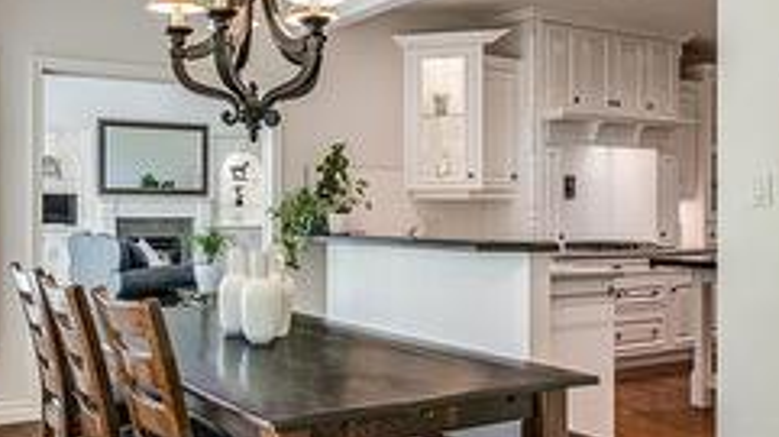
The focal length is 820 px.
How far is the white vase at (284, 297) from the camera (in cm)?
278.1
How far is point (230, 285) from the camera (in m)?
2.845
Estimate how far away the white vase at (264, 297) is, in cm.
271.3
